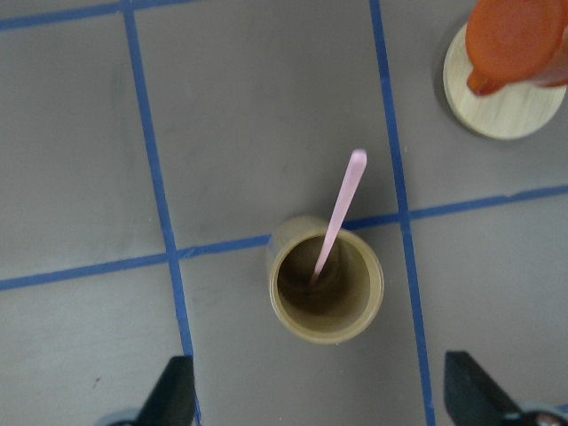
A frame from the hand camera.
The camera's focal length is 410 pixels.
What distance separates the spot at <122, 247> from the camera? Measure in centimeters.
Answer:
40.3 cm or so.
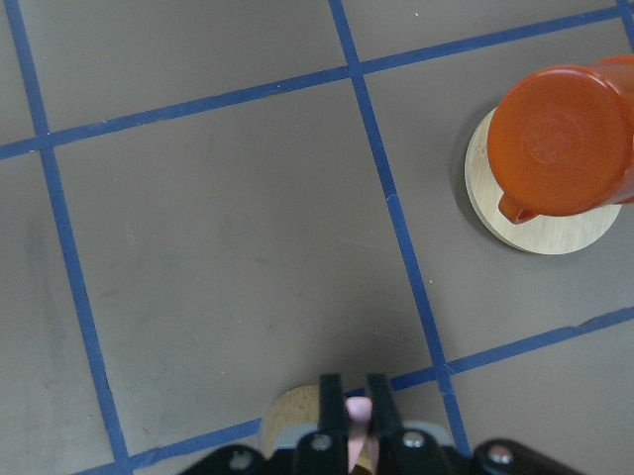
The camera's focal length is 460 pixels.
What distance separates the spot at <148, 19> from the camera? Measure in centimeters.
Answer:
34.5 cm or so.
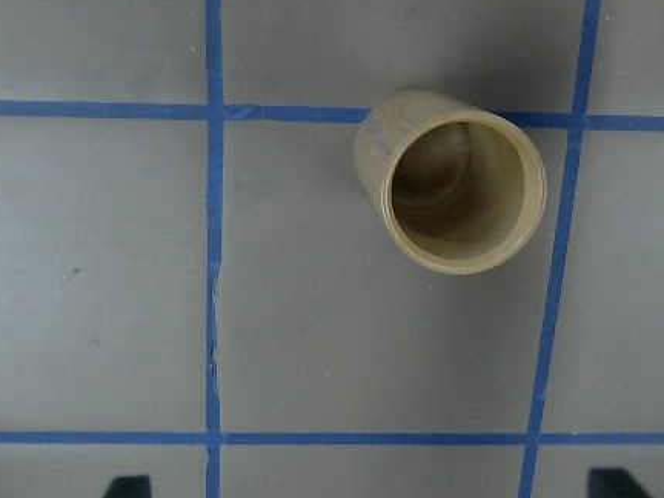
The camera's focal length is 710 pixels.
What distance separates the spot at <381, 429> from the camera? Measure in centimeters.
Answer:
53.3 cm or so.
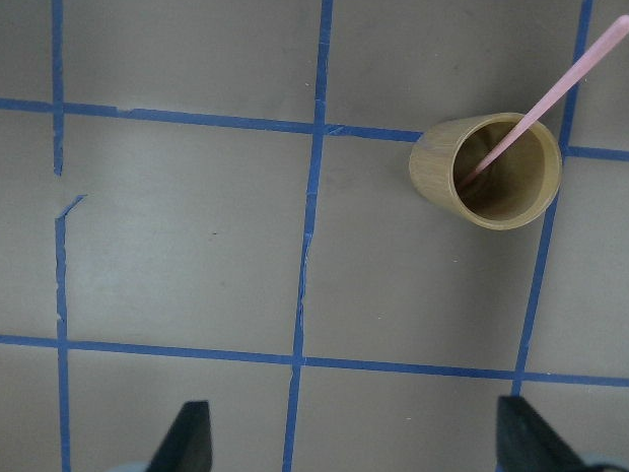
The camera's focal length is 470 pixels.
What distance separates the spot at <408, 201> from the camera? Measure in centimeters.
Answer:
46.4 cm or so.
